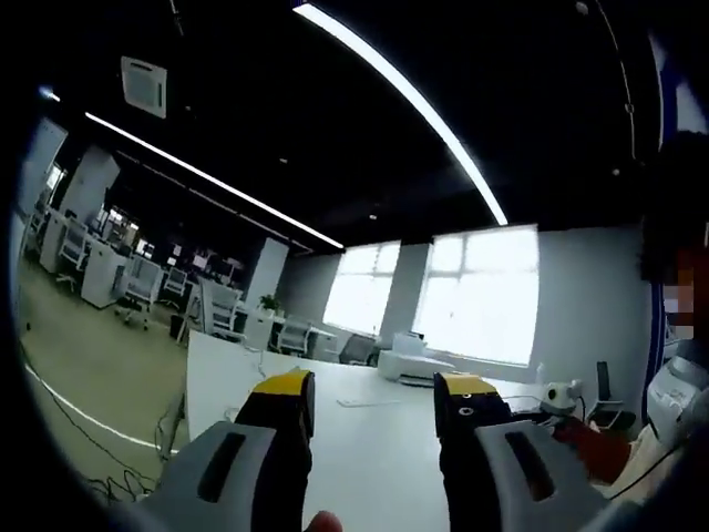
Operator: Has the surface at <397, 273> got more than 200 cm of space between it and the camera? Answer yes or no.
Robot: yes
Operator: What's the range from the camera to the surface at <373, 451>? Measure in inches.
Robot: The camera is 6.1 in from the surface at <373, 451>.
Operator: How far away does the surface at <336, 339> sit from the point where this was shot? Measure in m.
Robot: Depth: 3.437 m.
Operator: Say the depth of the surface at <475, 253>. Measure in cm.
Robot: Somewhere near 289.7 cm.
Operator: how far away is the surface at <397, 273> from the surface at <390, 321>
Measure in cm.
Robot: Around 78.9 cm.
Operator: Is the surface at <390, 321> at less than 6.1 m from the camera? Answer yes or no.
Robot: yes
